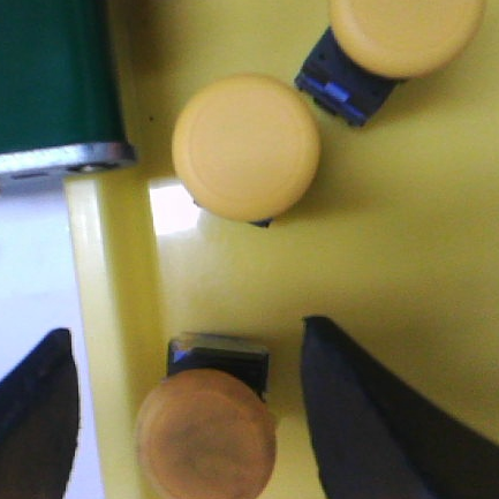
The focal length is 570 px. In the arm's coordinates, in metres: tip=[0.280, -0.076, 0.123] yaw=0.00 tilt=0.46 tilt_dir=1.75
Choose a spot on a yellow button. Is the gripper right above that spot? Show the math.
Yellow button: pixel (407, 6)
Where the gripper would land: (222, 317)
Error right in the picture ≈ 0.054 m
Error up in the picture ≈ 0.086 m
Picture right, in the arm's axes = (cos(yaw), sin(yaw)) = (cos(0.00), sin(0.00)) = (1.000, 0.000)
Picture up, in the arm's axes = (-sin(yaw), cos(yaw)) = (0.000, 1.000)
Move = error right · picture right + error up · picture up = 0.054 · (1.000, 0.000) + 0.086 · (0.000, 1.000) = (0.054, 0.086) m
Target = tip + move = (0.280, -0.076) + (0.054, 0.086) = (0.334, 0.010) m
Length of the move = √(0.054² + 0.086²) = 0.102 m
Lined up (within 0.02 m)? 0.102 ≥ 0.02, so no
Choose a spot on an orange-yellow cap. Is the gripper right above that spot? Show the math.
Orange-yellow cap: pixel (204, 426)
Where the gripper would land: (222, 317)
Error right in the picture ≈ -0.002 m
Error up in the picture ≈ -0.021 m
Picture right, in the arm's axes = (cos(yaw), sin(yaw)) = (cos(0.00), sin(0.00)) = (1.000, 0.000)
Picture up, in the arm's axes = (-sin(yaw), cos(yaw)) = (0.000, 1.000)
Move = error right · picture right + error up · picture up = -0.002 · (1.000, 0.000) + (-0.021) · (0.000, 1.000) = (-0.002, -0.021) m
Target = tip + move = (0.280, -0.076) + (-0.002, -0.021) = (0.278, -0.097) m
Length of the move = √((-0.002)² + (-0.021)²) = 0.021 m
Lined up (within 0.02 m)? 0.021 ≥ 0.02, so no
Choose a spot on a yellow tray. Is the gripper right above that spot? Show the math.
Yellow tray: pixel (420, 240)
Where the gripper would land: (222, 317)
Error right in the picture ≈ 0.076 m
Error up in the picture ≈ 0.028 m
Picture right, in the arm's axes = (cos(yaw), sin(yaw)) = (cos(0.00), sin(0.00)) = (1.000, 0.000)
Picture up, in the arm's axes = (-sin(yaw), cos(yaw)) = (0.000, 1.000)
Move = error right · picture right + error up · picture up = 0.076 · (1.000, 0.000) + 0.028 · (0.000, 1.000) = (0.076, 0.028) m
Target = tip + move = (0.280, -0.076) + (0.076, 0.028) = (0.356, -0.048) m
Length of the move = √(0.076² + 0.028²) = 0.081 m
Lined up (within 0.02 m)? 0.081 ≥ 0.02, so no
